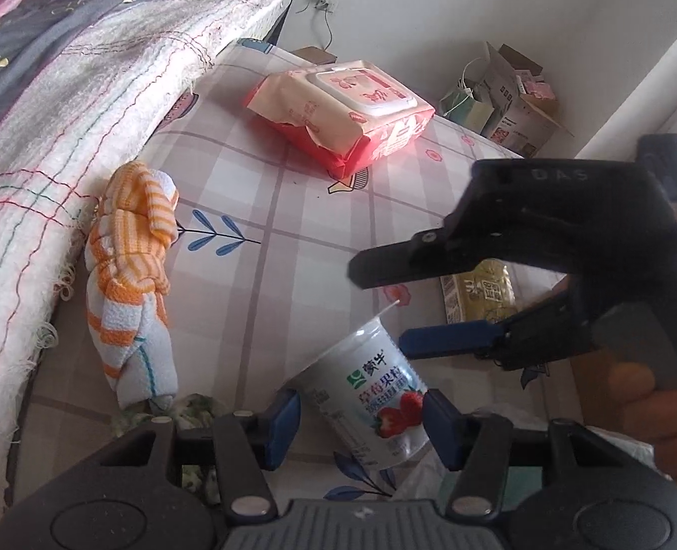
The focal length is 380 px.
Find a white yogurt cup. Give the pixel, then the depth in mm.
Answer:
(374, 389), 157 mm

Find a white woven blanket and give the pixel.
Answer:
[33, 134]

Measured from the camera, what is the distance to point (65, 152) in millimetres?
156

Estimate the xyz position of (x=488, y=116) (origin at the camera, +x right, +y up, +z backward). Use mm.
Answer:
(674, 746, -1512)

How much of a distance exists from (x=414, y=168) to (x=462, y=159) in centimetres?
9.9

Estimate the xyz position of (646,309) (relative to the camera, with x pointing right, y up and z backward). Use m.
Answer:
(0.123, -0.010, -0.111)

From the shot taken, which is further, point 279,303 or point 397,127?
point 397,127

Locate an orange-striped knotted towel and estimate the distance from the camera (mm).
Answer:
(131, 279), 143 mm

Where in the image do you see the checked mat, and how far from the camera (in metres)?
(284, 249), 0.251 metres

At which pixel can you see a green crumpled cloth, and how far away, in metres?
(193, 409), 0.157 metres

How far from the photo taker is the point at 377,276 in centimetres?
15.7

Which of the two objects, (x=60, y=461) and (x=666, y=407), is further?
(x=60, y=461)

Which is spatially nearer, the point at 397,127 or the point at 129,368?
the point at 129,368

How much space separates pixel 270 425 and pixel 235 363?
0.333 ft

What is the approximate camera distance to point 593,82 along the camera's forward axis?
4.061 ft

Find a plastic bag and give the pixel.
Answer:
[625,444]

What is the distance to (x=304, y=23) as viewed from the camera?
1.50m

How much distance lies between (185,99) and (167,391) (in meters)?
0.28

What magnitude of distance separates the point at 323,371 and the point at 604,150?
1737 mm

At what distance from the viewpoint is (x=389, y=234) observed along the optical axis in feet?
0.98

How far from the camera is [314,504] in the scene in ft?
0.19

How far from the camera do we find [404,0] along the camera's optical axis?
137.3 cm

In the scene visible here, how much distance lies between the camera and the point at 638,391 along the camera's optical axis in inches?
4.32
